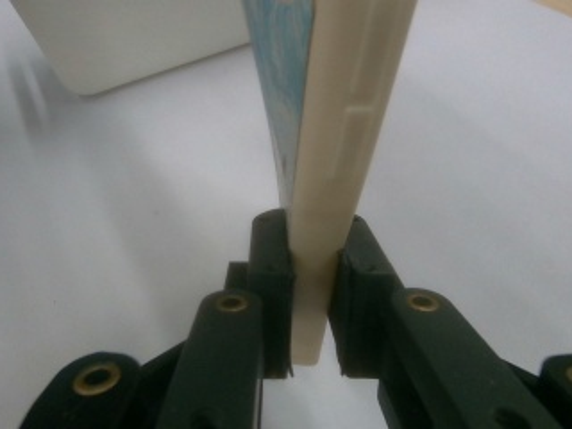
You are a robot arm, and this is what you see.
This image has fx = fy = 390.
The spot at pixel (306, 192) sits 0.074 m from the camera.
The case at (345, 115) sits 0.064 m from the camera.
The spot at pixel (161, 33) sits 0.263 m from the camera.
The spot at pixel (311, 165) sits 0.070 m from the camera.
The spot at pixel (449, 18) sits 0.323 m from the camera.
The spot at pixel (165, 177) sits 0.228 m from the camera.
